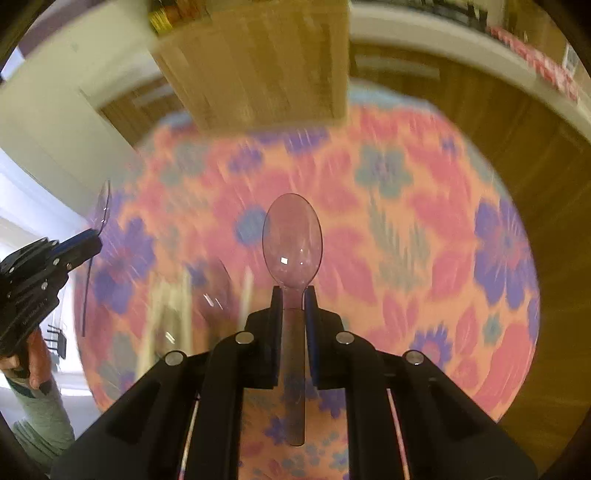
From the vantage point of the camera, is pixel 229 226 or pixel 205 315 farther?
pixel 229 226

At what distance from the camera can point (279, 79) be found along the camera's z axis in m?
0.170

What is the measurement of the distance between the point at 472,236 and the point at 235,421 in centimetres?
22.2

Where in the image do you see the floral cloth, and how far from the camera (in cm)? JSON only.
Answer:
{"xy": [424, 240], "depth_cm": 17.0}

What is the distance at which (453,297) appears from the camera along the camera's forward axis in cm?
14.9

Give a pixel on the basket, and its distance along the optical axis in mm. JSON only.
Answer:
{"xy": [259, 63], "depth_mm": 153}

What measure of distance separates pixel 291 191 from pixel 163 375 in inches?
7.00

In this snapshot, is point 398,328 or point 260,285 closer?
point 398,328

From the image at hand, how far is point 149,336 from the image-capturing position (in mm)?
174

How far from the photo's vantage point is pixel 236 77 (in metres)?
0.168

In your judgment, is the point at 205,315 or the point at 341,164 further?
the point at 341,164

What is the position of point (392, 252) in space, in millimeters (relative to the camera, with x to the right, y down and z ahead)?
(79, 9, 172)

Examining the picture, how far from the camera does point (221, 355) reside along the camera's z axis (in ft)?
0.222

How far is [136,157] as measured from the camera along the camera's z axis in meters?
0.271

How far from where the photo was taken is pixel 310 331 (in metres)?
0.087

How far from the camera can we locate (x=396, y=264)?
168 millimetres

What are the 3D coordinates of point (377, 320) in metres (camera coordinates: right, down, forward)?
(0.062, 0.060, 0.155)

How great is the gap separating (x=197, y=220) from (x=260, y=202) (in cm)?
6.7

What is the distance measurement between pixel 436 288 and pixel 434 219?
0.062 m
